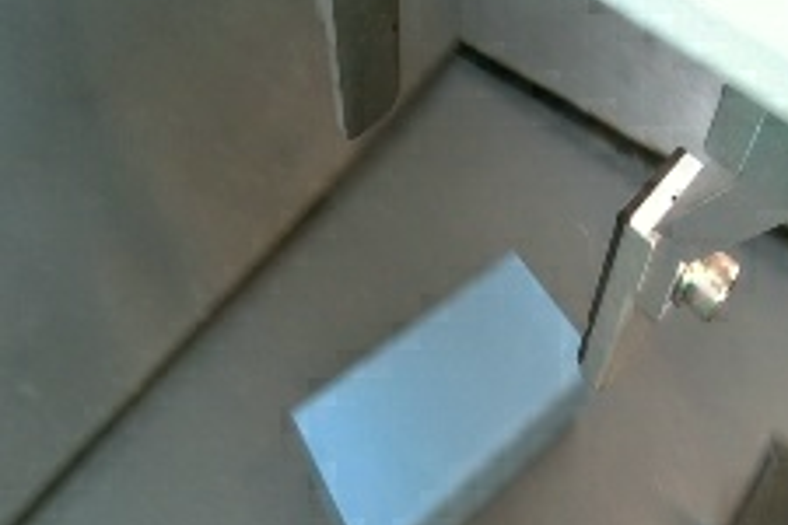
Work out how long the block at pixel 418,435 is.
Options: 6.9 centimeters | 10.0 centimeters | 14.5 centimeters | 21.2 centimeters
10.0 centimeters
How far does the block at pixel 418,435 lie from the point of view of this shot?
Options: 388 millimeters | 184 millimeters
184 millimeters
